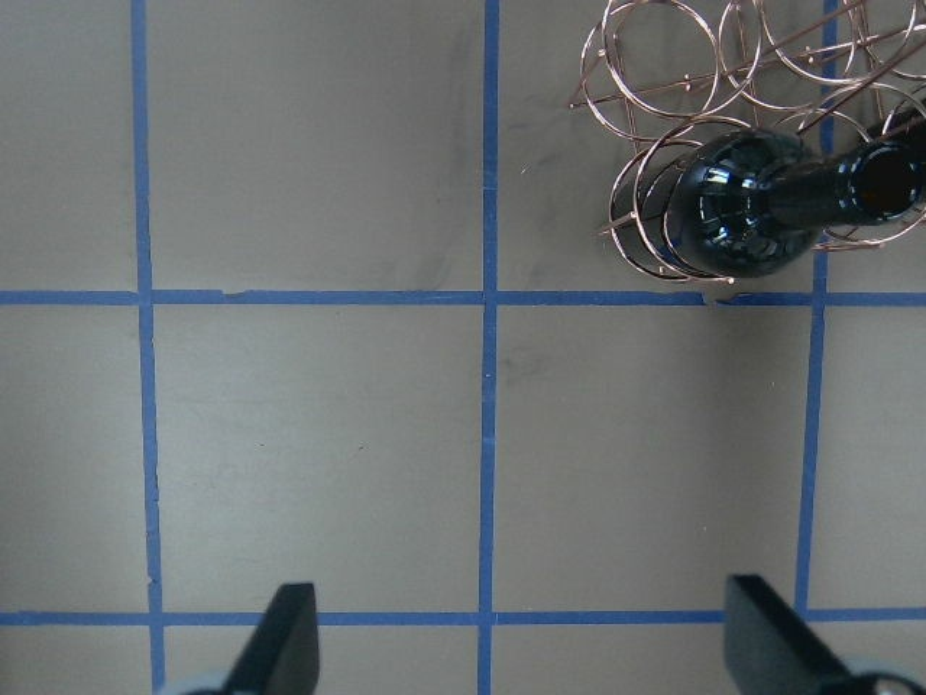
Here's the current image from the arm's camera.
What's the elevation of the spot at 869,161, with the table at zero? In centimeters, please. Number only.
25
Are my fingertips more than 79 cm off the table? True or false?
False.
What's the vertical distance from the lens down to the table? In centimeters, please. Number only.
48
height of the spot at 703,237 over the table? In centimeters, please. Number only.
16
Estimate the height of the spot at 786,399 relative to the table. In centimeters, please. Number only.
0
